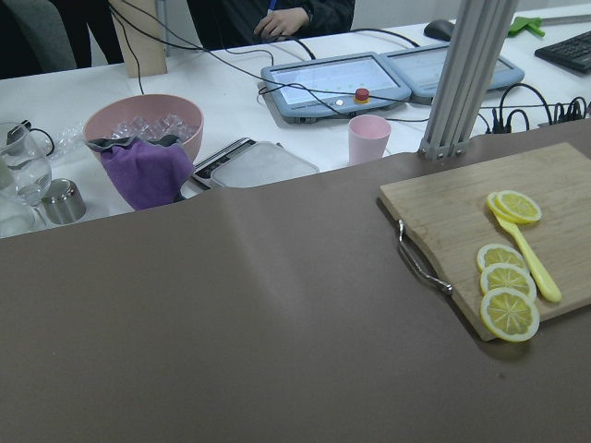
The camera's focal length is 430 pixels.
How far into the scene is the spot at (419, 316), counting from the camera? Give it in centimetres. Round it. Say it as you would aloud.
forty-six centimetres
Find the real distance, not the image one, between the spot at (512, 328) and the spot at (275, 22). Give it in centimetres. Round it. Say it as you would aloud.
one hundred thirteen centimetres
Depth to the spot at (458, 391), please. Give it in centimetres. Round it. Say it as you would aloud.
forty centimetres
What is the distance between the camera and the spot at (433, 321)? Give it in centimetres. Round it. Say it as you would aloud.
forty-five centimetres
